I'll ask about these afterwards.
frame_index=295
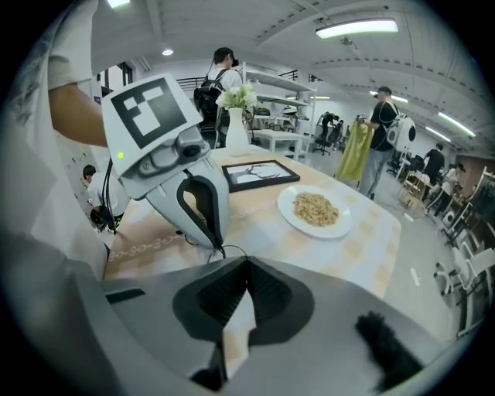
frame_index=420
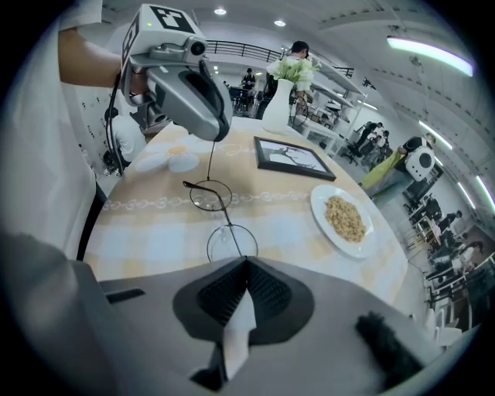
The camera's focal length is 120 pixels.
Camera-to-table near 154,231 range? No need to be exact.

113 mm, roughly.

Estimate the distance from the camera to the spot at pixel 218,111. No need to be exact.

Approximately 98 mm.

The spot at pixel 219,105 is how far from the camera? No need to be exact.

Somewhere near 101 mm.

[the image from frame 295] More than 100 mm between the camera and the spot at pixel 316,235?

Yes

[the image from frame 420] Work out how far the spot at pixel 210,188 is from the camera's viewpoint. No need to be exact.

The spot at pixel 210,188 sits about 174 mm away.

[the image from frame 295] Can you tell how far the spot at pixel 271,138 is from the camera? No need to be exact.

Its depth is about 1449 mm.

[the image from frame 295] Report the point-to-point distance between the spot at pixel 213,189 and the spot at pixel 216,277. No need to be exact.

approx 102 mm

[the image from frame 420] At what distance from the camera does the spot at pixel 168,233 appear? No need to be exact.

It's roughly 117 mm from the lens.

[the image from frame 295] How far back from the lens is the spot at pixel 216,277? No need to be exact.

It's about 64 mm away.

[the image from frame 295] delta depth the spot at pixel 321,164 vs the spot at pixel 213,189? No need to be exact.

I'd say 2675 mm.

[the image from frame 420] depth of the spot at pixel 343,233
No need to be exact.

About 145 mm.

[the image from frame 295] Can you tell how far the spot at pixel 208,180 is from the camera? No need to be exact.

139 mm, roughly.

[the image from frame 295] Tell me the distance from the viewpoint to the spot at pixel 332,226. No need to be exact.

176 mm from the camera.

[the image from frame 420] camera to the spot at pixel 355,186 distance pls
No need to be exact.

Maybe 276 mm.

